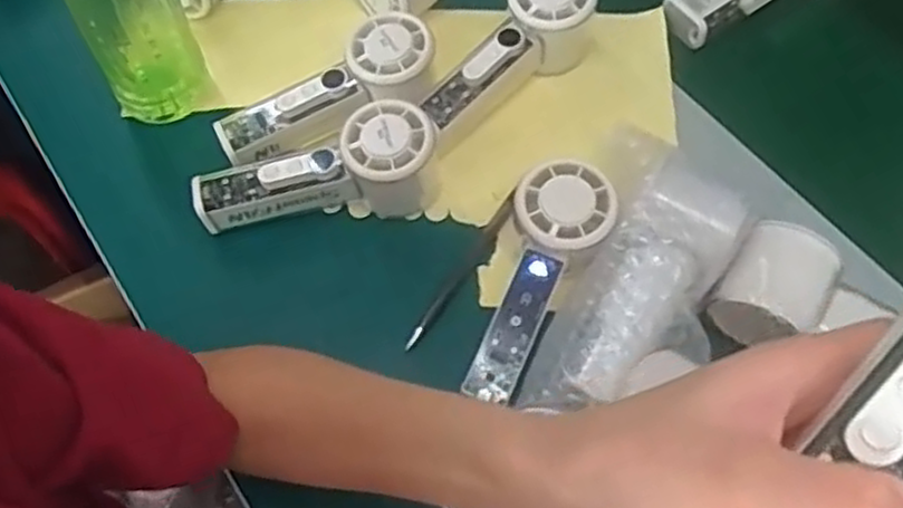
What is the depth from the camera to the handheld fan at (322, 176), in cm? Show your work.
Edge pixels: (194, 178), (435, 157)
Actual size across the line of sight ≈ 15.2 cm
Size in the image = √((435 - 194)² + (178 - 157)²) = 242 px
Focal length ≈ 810 px
Distance from the camera = focal length × actual size / size in the image = 810 × 15.2 / 242 = 50.9 cm
